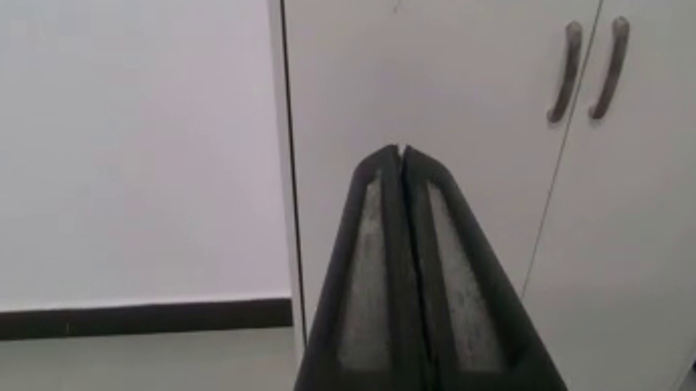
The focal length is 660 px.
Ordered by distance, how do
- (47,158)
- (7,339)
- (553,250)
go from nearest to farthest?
1. (553,250)
2. (47,158)
3. (7,339)

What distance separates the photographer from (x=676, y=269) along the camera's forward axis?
0.74 meters

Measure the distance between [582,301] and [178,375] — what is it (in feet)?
2.23

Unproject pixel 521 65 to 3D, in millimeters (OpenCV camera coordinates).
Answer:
(143, -108, 548)

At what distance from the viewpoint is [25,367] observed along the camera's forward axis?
44.08 inches

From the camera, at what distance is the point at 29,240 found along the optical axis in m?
1.01

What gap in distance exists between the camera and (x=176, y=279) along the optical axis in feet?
3.60

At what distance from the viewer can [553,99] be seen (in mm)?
577

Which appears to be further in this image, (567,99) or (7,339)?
(7,339)

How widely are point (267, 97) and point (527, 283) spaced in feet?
1.29

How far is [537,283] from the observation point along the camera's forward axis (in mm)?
742

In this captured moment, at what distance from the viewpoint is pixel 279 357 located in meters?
1.14

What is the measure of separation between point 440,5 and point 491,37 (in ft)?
0.17

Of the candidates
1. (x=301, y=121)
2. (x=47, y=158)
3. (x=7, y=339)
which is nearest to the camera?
(x=301, y=121)

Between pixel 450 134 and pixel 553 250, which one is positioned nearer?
pixel 450 134

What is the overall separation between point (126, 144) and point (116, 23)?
18.1cm

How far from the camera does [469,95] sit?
1.845ft

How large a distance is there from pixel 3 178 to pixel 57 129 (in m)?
0.12

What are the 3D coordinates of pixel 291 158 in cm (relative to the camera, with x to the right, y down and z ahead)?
(-4.9, -3.2, 56.9)

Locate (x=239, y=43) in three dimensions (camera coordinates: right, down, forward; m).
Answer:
(-0.136, -0.190, 0.825)

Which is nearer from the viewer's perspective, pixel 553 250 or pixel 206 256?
pixel 553 250

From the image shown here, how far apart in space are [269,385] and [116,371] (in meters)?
0.26

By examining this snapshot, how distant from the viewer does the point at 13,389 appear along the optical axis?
42.97 inches
